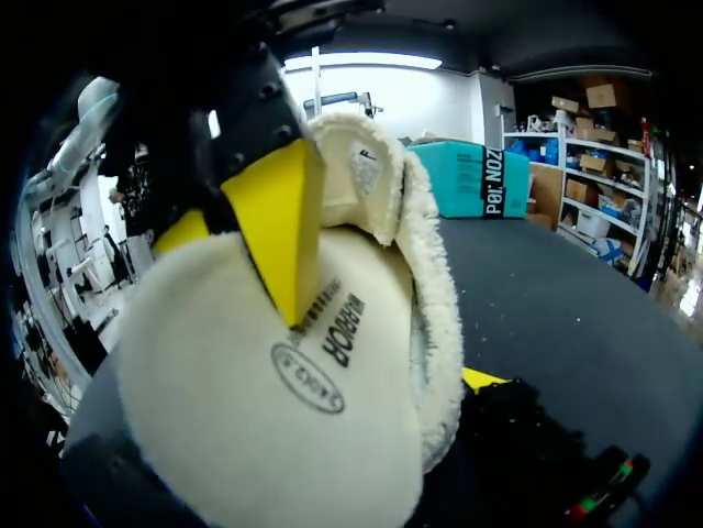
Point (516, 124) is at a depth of 251.9 centimeters.
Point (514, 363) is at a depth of 11.1 centimeters.
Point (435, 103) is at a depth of 268.0 centimeters.
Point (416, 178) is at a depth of 9.2 centimeters.
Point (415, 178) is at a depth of 9.2 centimeters.
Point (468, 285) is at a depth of 19.2 centimeters.
